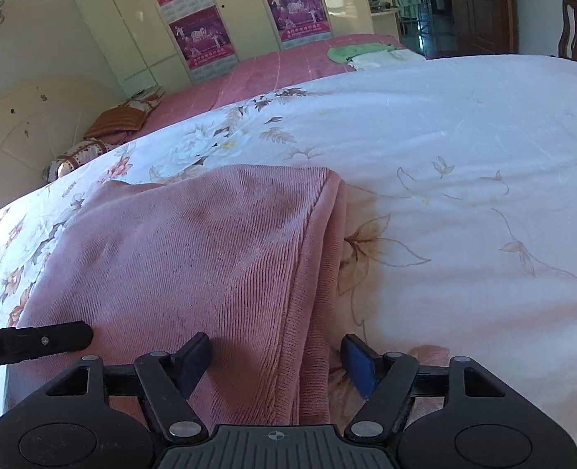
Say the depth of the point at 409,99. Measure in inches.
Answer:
roughly 12.0 in
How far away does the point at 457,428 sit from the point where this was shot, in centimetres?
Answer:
roughly 4.9 cm
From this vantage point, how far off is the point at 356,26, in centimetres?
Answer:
roughly 198.9 cm
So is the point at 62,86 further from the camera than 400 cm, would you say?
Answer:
no
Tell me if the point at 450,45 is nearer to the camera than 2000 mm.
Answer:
no
